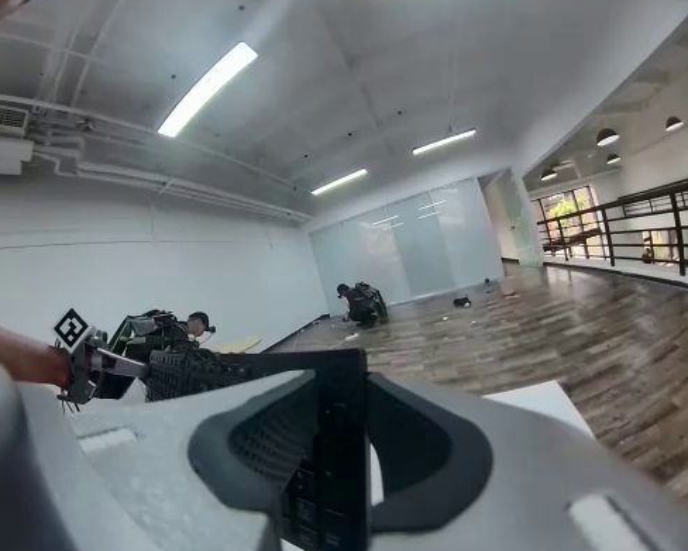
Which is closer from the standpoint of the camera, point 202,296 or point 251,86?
point 251,86

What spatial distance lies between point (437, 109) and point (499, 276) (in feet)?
10.979

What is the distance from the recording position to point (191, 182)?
7.035 ft

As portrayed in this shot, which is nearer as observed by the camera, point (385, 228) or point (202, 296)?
point (202, 296)

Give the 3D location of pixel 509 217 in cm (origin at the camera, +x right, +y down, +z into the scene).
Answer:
(369.8, -129.4, 399.5)

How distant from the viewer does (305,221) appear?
4946mm

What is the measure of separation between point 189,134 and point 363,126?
271.1 centimetres

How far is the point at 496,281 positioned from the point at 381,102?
3748 mm

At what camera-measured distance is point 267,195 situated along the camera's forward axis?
3.948 metres

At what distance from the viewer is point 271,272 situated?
149.23 inches

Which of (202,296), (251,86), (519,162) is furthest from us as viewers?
(519,162)

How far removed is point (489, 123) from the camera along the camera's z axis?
335.9 centimetres

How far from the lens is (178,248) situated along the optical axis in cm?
236.5

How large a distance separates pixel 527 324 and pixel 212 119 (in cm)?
434.8

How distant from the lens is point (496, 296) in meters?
2.776

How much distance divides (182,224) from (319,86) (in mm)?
2567

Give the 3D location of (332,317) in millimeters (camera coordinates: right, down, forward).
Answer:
(-267, 951, 4744)

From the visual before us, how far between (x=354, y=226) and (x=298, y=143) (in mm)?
2041

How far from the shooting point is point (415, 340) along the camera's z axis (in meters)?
2.362

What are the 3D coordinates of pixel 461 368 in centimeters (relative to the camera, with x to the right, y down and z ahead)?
(94.0, 74.7, 150.9)

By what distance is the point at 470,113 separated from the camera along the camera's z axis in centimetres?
306.5

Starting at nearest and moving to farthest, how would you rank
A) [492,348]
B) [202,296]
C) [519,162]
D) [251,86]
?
[492,348] → [251,86] → [202,296] → [519,162]

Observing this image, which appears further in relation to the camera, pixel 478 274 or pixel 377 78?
pixel 478 274
